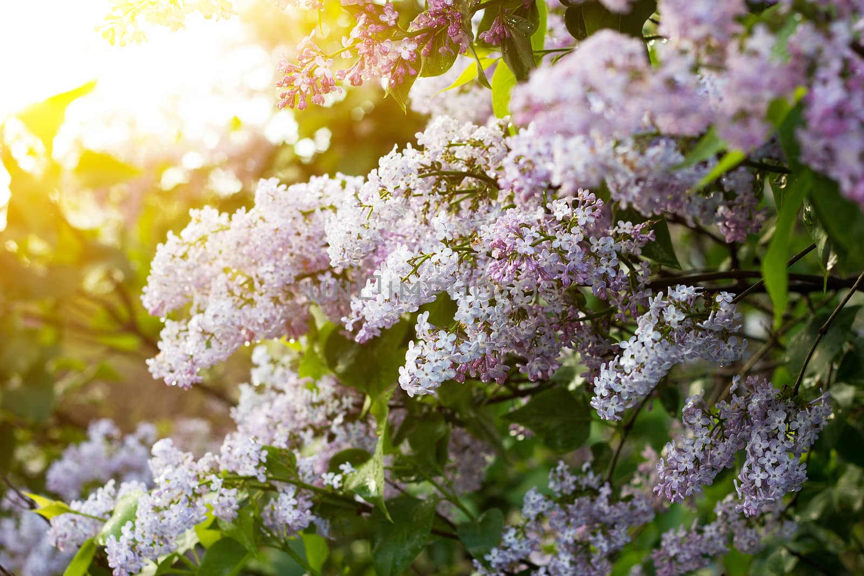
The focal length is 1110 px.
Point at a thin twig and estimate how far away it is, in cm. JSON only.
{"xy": [625, 437], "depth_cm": 78.4}
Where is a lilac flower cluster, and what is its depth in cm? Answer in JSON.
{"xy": [240, 276], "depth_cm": 72.7}
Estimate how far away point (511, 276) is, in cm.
56.7
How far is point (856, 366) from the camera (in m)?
0.77
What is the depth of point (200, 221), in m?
0.76
